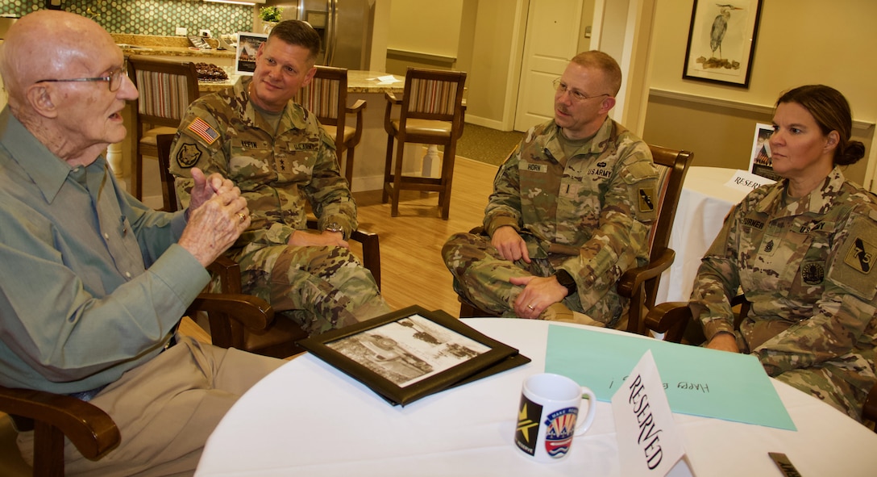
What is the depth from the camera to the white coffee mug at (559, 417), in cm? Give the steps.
Edges: (553, 373), (553, 461)
True span across the view ~ 13.5 cm
Span in the image = 461 - 373 = 88 px
Focal length ~ 730 px
Depth = focal length * true span / span in the image = 730 * 13.5 / 88 = 112.0 cm
